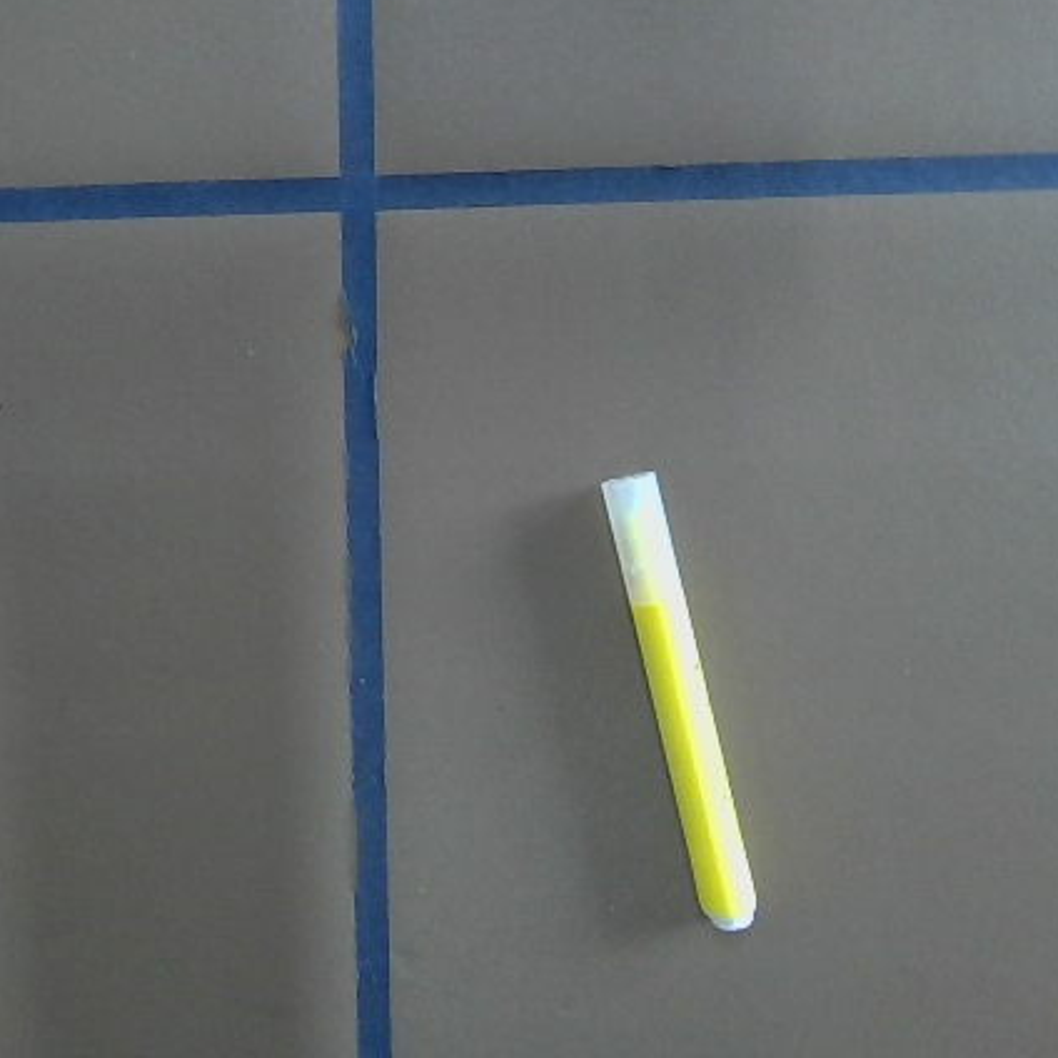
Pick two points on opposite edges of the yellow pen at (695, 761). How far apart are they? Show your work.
Physical size ≈ 13.5 cm
Opposite edges: (628, 478), (735, 930)
Apparent size = sqrt((735 - 628)^2 + (930 - 478)^2) = 464 px
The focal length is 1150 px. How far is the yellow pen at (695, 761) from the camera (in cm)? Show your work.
Depth = focal length * physical size / apparent size = 1150 * 13.5 / 464 = 33.5 cm
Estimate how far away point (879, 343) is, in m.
0.329
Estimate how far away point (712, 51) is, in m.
0.327
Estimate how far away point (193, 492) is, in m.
0.342
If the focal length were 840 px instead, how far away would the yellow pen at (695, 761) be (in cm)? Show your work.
Depth = focal length * physical size / apparent size = 840 * 13.5 / 464 = 24.4 cm
